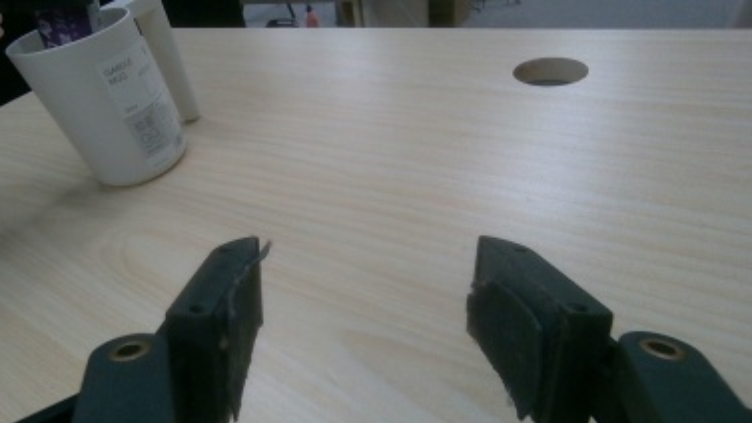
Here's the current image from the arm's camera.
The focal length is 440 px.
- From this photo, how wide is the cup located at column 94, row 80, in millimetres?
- 70 mm wide.
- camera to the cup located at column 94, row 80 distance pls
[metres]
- It's roughly 0.253 m from the lens.
